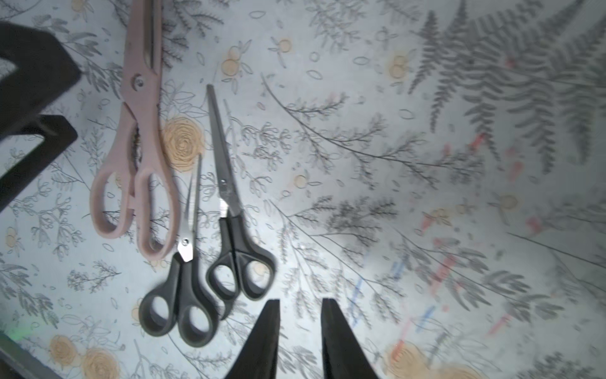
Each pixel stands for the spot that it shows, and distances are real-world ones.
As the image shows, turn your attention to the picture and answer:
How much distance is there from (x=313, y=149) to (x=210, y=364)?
181 mm

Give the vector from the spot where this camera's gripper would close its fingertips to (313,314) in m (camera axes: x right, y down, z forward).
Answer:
(0.009, 0.036, 0.063)

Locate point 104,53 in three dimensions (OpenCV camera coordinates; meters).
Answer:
(-0.156, -0.101, 0.169)

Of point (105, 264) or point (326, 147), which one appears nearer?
point (326, 147)

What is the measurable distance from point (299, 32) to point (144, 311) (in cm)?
23.1

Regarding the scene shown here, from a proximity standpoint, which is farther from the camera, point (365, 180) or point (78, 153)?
point (78, 153)

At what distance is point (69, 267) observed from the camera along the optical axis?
0.611 ft

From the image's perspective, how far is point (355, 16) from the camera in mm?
141

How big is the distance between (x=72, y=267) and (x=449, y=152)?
313mm

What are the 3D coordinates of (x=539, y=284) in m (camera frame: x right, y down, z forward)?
(0.153, 0.057, 0.135)

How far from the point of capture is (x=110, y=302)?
18.2 cm

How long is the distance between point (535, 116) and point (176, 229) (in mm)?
254

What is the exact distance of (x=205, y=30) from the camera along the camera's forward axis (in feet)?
0.514

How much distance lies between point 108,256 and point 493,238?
293 mm

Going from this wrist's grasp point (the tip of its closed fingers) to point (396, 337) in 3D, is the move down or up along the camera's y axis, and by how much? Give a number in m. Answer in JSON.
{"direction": "down", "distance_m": 0.047}

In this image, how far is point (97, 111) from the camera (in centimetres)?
17.4

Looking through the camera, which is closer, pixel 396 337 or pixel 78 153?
pixel 396 337

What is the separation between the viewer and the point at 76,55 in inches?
6.80

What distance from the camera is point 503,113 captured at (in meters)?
0.132

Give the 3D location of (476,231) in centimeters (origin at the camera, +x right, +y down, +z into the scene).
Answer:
(11.5, 2.6, 13.9)

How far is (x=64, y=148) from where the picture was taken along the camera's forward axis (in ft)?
0.469

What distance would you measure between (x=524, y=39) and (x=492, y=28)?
2.0 centimetres

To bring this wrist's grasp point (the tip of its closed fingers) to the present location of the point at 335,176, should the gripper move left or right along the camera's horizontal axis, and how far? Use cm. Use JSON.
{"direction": "right", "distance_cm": 2.4}

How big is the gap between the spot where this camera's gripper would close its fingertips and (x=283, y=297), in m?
0.071

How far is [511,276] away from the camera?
5.41 inches
